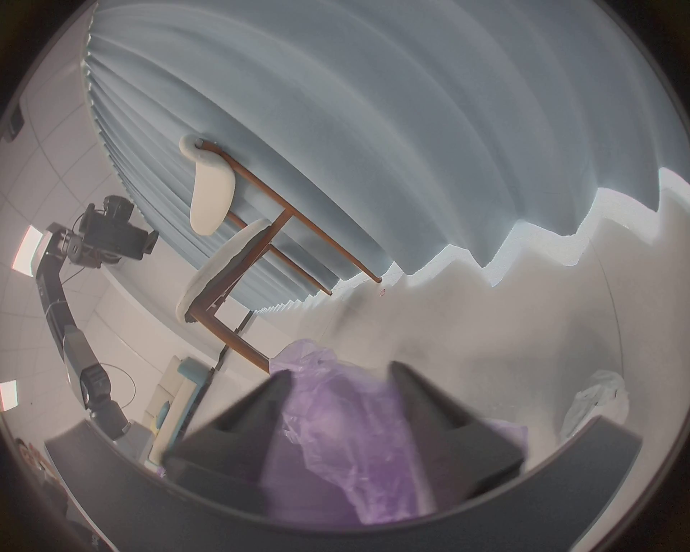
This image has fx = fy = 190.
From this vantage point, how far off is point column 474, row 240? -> about 29.0 centimeters
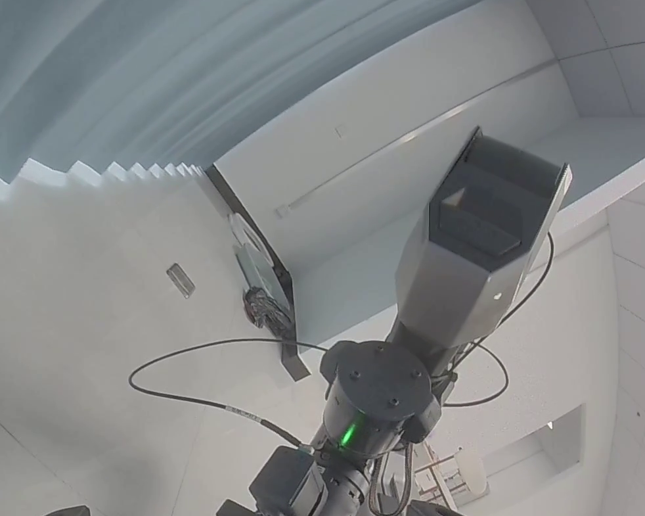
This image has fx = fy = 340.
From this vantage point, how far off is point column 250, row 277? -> about 180.3 centimeters
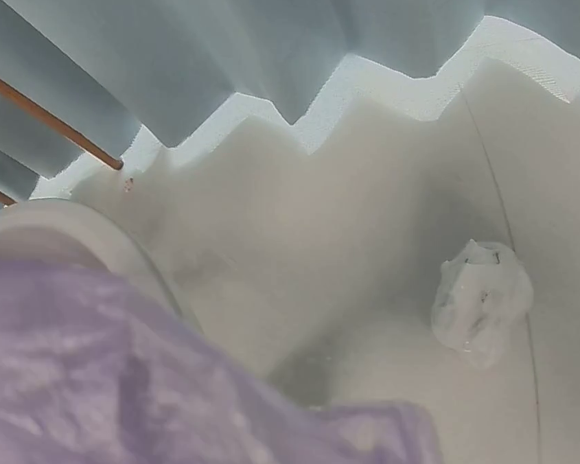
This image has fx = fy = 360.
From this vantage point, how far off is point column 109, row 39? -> about 39.2 centimeters
